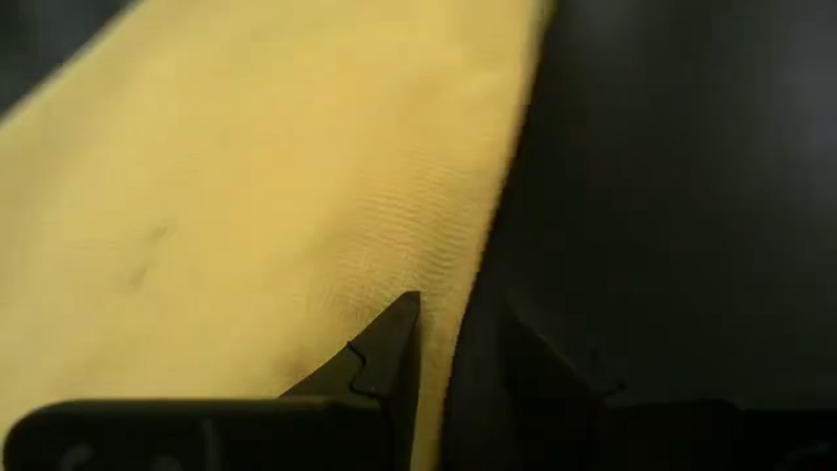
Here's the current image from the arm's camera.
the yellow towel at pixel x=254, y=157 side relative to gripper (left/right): left
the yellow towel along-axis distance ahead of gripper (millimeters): 40
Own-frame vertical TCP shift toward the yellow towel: up
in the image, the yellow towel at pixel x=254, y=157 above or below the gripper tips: above
